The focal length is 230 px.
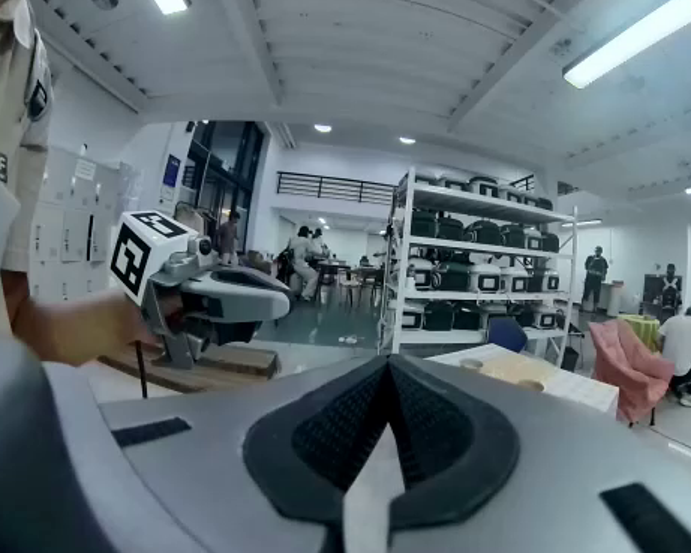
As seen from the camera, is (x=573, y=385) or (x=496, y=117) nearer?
(x=573, y=385)

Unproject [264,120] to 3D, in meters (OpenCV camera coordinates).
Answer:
(-0.967, -1.676, 2.147)

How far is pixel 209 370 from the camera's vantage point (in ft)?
6.441

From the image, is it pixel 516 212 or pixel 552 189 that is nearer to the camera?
pixel 516 212

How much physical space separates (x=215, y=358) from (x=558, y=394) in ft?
8.237

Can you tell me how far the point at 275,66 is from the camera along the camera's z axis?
1.579 m

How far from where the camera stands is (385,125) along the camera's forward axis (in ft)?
6.572

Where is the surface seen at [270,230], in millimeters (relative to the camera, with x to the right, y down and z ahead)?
(-2169, -1285, 6386)

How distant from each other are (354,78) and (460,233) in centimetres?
180.8

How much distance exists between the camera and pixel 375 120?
6.514ft

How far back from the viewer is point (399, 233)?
1857 millimetres

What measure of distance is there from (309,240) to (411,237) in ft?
9.416

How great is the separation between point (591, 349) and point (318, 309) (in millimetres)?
4652

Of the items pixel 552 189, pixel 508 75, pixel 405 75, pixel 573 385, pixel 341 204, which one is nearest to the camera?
pixel 573 385

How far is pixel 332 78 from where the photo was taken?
1.694 meters

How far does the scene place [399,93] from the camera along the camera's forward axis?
1.761 m

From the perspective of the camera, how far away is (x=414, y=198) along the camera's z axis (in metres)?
1.906

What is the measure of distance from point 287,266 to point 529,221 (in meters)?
3.909

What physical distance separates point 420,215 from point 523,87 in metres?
1.597

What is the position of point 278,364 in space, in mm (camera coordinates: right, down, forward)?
(-725, 936, 2382)

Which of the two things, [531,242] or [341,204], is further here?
[341,204]

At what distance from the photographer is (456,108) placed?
1781 millimetres

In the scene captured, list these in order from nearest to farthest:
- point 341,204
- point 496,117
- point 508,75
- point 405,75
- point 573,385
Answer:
point 573,385
point 508,75
point 405,75
point 496,117
point 341,204
